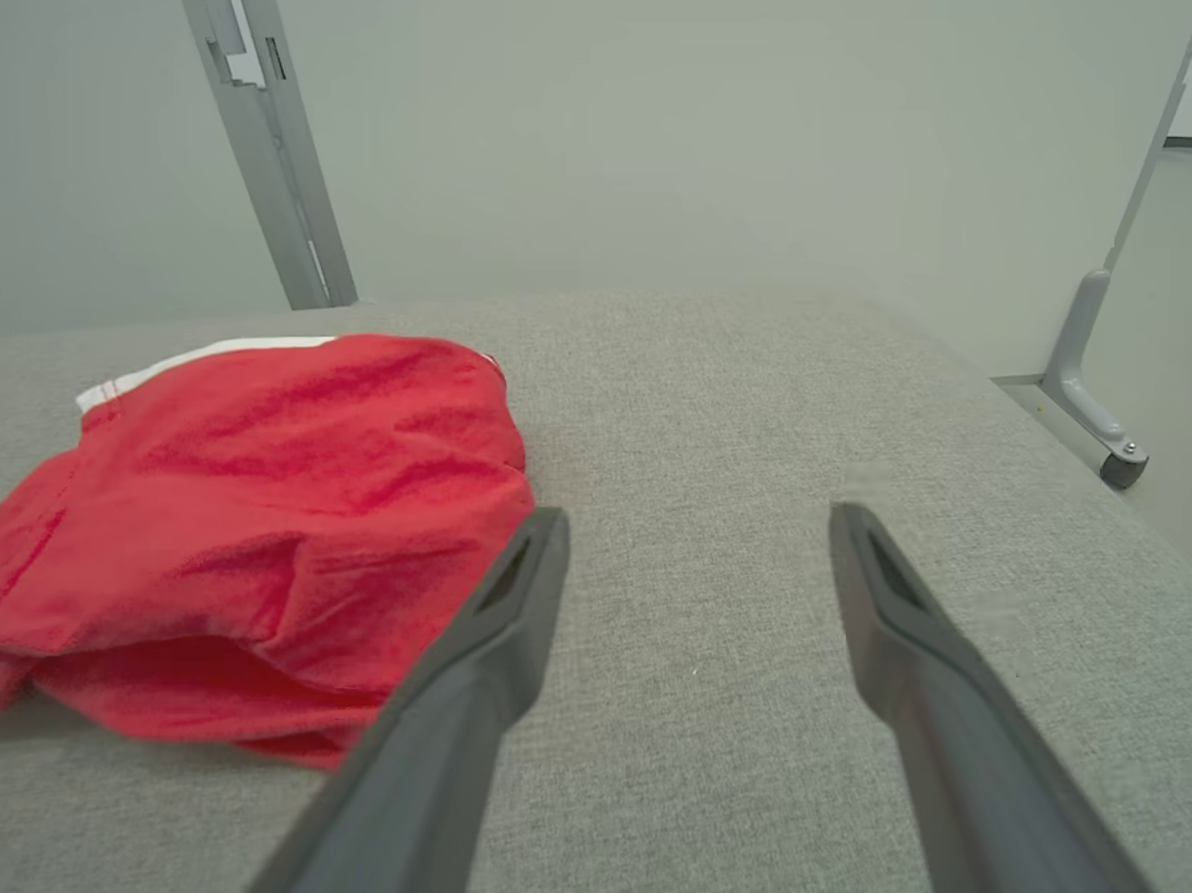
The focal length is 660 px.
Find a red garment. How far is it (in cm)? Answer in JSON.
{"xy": [223, 566], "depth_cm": 16.6}
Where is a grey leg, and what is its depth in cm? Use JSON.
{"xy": [1063, 379], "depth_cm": 102.1}
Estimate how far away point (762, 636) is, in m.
0.230
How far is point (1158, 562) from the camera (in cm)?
27.3
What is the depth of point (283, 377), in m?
0.200
